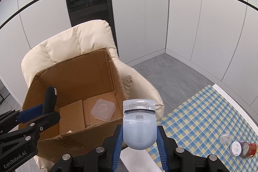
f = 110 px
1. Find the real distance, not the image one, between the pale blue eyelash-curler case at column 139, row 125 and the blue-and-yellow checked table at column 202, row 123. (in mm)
334 millimetres
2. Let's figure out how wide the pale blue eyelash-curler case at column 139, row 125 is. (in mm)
36 millimetres
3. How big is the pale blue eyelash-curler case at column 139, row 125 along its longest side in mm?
57 millimetres
